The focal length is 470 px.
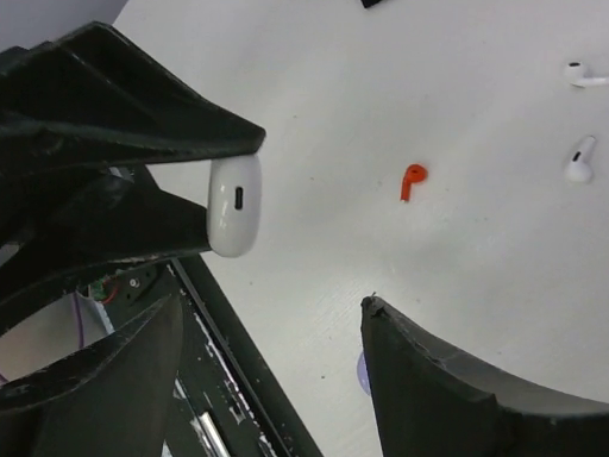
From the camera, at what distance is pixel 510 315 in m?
0.343

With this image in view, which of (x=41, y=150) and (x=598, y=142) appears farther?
(x=598, y=142)

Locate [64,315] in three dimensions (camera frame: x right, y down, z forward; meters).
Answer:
(-0.323, 0.118, 0.600)

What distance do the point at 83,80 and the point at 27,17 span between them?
59.7 centimetres

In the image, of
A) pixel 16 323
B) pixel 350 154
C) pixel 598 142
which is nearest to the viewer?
pixel 16 323

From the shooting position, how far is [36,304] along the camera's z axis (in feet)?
0.595

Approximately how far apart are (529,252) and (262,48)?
0.334 m

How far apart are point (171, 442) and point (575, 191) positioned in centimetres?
43.7

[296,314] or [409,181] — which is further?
[296,314]

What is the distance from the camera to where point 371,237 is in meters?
0.406

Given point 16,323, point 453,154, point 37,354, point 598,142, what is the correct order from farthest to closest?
point 37,354 > point 453,154 > point 598,142 > point 16,323

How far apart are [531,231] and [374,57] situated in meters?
0.206

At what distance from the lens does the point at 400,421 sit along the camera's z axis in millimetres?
103

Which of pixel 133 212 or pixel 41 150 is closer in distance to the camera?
pixel 41 150

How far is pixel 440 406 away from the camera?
0.261 feet

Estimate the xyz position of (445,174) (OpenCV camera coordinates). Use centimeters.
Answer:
(11.3, -4.3, 38.3)

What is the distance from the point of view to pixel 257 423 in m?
0.430

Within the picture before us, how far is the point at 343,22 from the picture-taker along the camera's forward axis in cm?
45.5

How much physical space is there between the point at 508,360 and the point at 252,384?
231 millimetres

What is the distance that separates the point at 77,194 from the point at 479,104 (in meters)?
0.307

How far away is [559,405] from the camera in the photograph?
6.7 centimetres

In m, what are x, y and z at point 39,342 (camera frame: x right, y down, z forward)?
(-0.371, 0.159, 0.619)

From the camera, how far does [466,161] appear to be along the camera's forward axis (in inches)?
14.81
